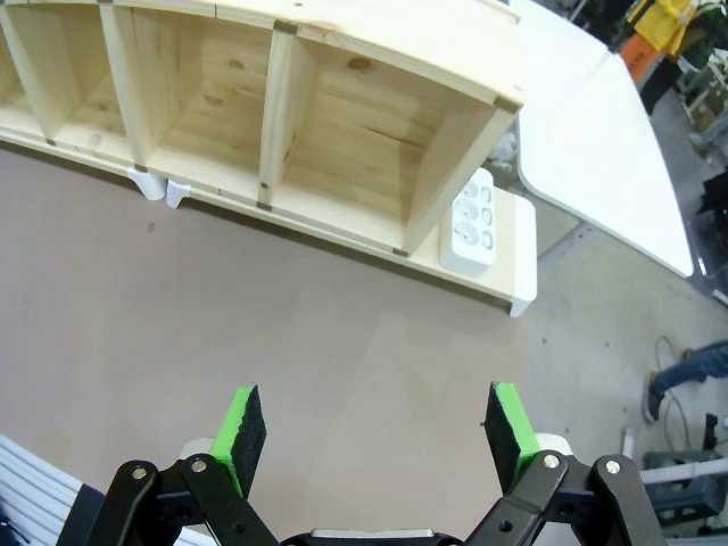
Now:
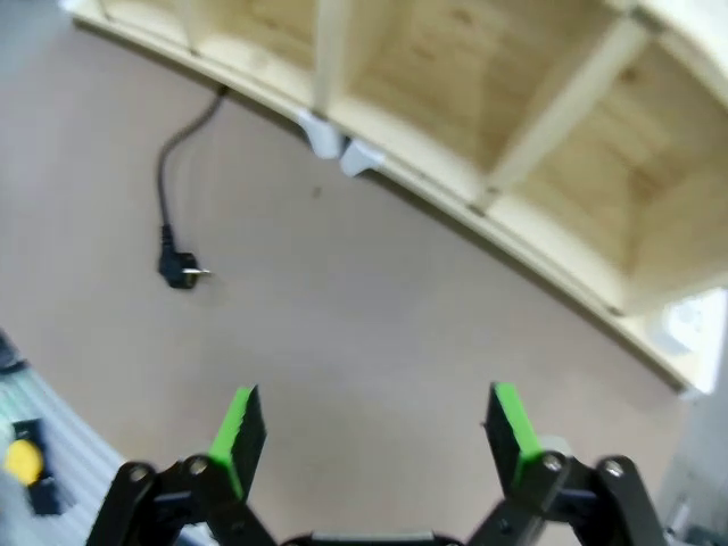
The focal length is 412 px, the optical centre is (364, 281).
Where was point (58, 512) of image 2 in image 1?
out of view
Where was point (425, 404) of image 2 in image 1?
[262, 362]
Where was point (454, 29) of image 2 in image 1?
[232, 77]
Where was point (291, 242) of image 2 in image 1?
[138, 266]
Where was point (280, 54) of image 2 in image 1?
[110, 129]
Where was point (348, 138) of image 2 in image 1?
[166, 179]
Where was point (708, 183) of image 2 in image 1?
[448, 126]
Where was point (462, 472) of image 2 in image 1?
[308, 412]
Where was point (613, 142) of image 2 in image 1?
[376, 125]
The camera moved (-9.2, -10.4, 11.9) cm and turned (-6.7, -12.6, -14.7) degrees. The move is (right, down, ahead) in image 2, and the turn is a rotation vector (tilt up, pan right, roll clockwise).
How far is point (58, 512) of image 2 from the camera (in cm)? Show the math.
In image 1: out of view, so can't triangulate
Depth ≈ 41.0 cm
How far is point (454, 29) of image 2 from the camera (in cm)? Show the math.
In image 1: (232, 77)
Lens distortion: too large to triangulate
Depth ≈ 40.7 cm
